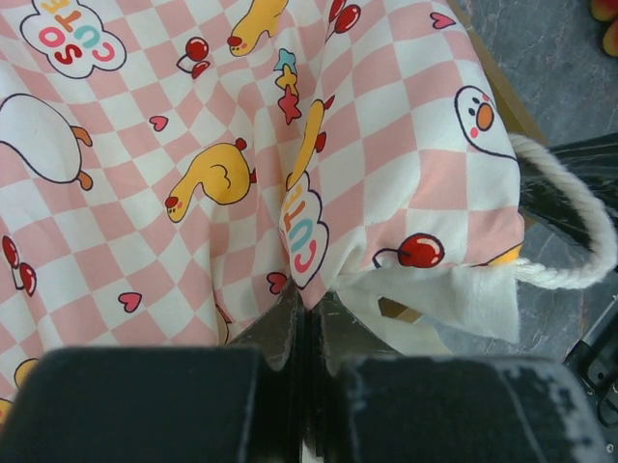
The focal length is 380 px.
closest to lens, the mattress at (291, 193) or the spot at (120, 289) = mattress at (291, 193)
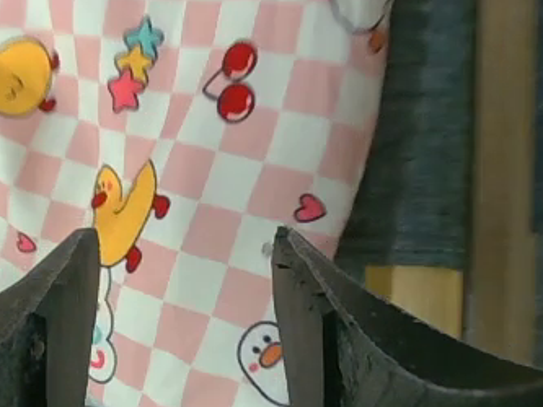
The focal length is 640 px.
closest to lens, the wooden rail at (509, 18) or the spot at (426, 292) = wooden rail at (509, 18)
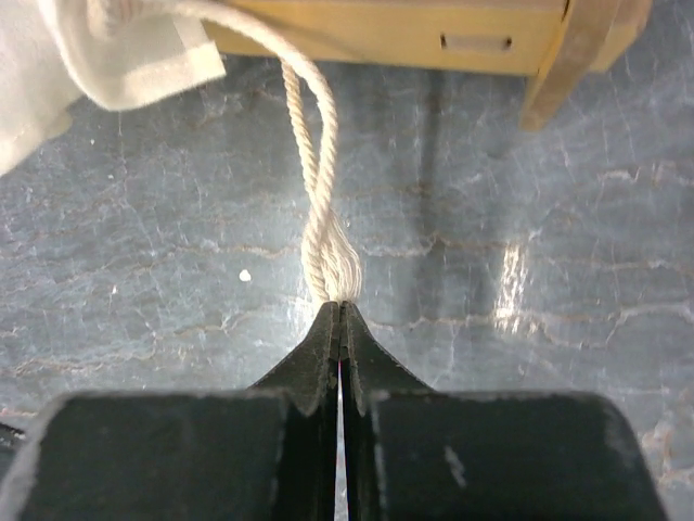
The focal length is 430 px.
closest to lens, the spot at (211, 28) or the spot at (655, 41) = spot at (211, 28)
